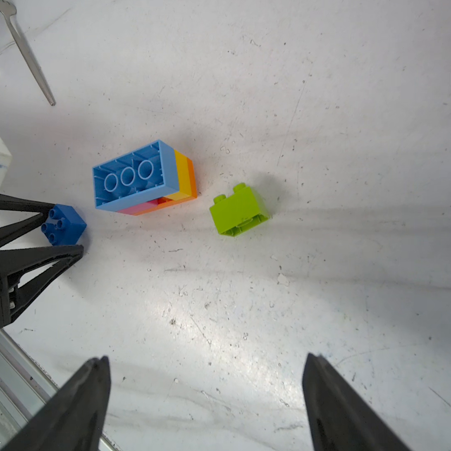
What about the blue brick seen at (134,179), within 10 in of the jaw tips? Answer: yes
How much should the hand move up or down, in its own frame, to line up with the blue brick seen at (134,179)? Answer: 0.8 in up
